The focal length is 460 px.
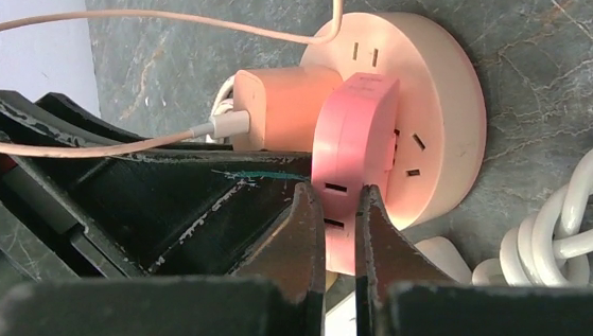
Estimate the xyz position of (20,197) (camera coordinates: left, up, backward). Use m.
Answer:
(0.094, -0.010, -0.169)

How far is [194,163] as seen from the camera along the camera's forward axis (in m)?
0.180

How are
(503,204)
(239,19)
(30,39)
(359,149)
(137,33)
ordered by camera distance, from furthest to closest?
(30,39) > (137,33) > (239,19) > (503,204) > (359,149)

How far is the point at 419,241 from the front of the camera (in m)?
0.225

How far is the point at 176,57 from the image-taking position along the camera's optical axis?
424mm

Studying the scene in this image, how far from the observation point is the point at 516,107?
0.173m

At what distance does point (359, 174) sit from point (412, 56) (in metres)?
0.062

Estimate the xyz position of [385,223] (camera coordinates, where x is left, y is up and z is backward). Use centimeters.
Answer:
(-2.1, -1.3, -10.7)

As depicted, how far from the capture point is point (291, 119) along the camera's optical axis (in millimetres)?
186

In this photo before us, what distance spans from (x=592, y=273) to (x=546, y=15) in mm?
98

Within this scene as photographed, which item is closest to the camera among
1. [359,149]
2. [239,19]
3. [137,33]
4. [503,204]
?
[359,149]

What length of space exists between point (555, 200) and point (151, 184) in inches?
5.71

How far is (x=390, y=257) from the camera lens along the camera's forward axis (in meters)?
0.087

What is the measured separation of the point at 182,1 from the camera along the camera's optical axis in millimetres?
395

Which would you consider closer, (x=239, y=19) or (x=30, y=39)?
(x=239, y=19)

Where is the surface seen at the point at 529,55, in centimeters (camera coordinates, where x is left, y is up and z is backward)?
(-9.0, 4.3, -16.5)

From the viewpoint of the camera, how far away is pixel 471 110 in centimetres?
17.2

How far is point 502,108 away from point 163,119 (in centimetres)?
36.3

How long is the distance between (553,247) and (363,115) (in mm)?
80

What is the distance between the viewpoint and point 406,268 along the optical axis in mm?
82

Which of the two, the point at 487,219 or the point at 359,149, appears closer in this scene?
the point at 359,149

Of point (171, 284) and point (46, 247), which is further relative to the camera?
point (46, 247)

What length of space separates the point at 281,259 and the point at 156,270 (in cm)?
9.8
